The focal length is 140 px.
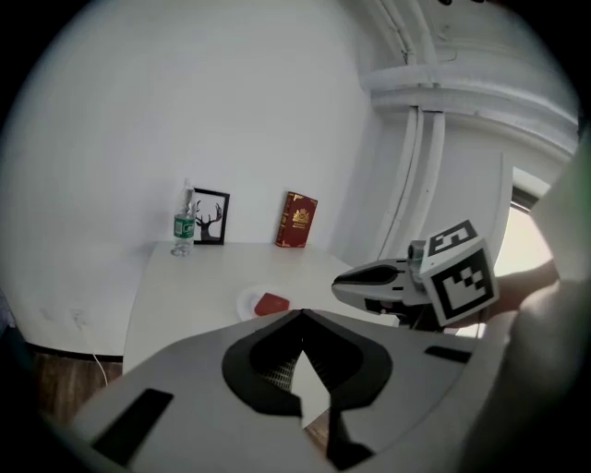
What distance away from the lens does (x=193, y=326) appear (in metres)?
0.180

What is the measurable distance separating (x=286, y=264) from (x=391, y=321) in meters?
0.398

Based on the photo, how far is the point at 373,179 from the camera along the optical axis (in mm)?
1038

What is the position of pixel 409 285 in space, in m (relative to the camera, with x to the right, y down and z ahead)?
(0.117, 0.050, 0.117)

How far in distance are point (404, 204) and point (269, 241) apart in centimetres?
86.8

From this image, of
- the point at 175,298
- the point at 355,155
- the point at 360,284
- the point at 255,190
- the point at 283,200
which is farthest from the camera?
the point at 355,155

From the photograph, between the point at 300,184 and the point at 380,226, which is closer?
the point at 300,184

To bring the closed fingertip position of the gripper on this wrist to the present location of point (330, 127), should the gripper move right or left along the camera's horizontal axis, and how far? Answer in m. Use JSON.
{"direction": "right", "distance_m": 0.180}

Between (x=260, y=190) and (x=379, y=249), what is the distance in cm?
83.6

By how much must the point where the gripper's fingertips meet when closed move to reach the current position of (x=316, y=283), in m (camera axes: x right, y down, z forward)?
(0.057, 0.099, 0.337)

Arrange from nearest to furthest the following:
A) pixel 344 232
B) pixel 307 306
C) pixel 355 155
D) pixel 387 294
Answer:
pixel 387 294 → pixel 307 306 → pixel 355 155 → pixel 344 232

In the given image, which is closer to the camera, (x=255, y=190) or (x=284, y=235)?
(x=255, y=190)

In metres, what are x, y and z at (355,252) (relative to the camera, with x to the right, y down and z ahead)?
(0.514, 0.132, 1.147)

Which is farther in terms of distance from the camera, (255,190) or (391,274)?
(255,190)

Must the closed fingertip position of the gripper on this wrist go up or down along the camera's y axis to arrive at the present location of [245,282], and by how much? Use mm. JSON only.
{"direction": "down", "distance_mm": 66}

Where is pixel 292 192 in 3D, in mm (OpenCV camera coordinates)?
(-21, -212, 637)

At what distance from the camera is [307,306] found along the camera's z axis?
0.323 metres

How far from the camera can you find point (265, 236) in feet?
2.202

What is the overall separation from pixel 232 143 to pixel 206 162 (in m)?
0.117

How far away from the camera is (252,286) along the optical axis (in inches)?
12.93

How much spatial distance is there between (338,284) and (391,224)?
0.874 m

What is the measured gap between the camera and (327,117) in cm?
61.7

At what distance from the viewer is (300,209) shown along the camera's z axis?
0.683 m

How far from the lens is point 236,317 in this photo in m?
0.234

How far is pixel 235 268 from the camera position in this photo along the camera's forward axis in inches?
15.60

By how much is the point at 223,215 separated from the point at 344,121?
2.910 feet

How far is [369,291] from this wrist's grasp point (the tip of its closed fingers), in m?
0.079
